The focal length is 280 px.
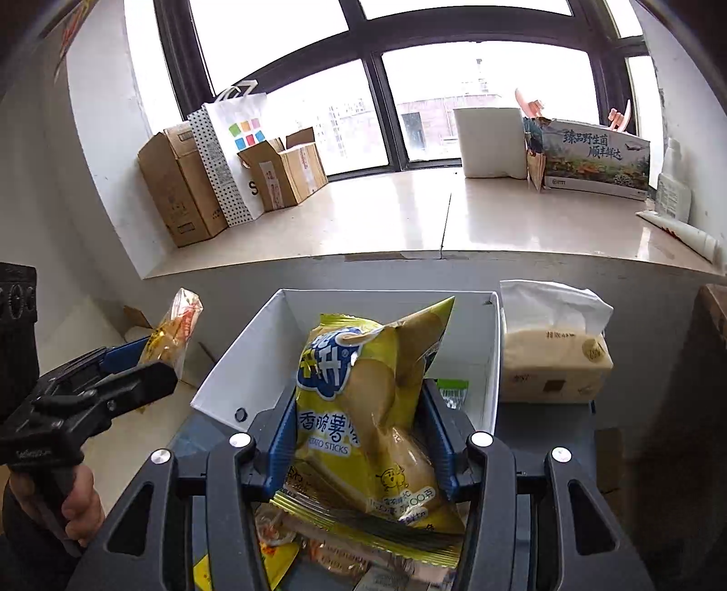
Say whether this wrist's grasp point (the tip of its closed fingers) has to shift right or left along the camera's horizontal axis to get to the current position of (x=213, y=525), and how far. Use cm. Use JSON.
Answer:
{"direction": "left", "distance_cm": 3.5}

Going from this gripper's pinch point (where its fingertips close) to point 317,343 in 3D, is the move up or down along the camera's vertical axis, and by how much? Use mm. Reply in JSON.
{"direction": "up", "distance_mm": 25}

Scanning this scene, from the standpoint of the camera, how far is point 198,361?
2.662 ft

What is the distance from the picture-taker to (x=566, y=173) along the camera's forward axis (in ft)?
1.367

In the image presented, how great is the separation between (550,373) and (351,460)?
0.250 metres

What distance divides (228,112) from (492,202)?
0.756 m

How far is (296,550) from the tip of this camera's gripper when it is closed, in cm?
22.2

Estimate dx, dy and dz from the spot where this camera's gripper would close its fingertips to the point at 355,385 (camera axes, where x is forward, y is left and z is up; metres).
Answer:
(-0.038, 0.002, 0.013)

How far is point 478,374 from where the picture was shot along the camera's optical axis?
329 mm

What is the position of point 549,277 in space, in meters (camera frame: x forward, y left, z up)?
(0.304, -0.251, 0.048)

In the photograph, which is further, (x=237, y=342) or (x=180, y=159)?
(x=180, y=159)

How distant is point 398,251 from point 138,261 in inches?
33.84

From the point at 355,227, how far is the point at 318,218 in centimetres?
14.0

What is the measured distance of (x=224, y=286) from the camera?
56.0 centimetres

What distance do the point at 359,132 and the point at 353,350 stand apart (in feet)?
3.015

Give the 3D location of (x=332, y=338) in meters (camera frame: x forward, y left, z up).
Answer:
(0.103, 0.010, -0.009)

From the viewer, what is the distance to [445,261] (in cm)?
35.5

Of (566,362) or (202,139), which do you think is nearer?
(566,362)

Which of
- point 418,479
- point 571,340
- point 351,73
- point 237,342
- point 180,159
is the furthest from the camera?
point 351,73

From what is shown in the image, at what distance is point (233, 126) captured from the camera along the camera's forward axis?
0.628 metres

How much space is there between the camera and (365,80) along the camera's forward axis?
2.107 ft

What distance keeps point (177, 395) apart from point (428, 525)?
3.451 feet

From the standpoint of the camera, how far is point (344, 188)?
29.41 inches

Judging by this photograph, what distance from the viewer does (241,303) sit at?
0.580m

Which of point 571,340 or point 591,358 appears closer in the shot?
point 591,358

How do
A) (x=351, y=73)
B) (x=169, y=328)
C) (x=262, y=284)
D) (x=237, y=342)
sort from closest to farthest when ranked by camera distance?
(x=169, y=328)
(x=237, y=342)
(x=262, y=284)
(x=351, y=73)

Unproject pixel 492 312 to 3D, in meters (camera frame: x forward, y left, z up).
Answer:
(0.281, -0.147, 0.002)
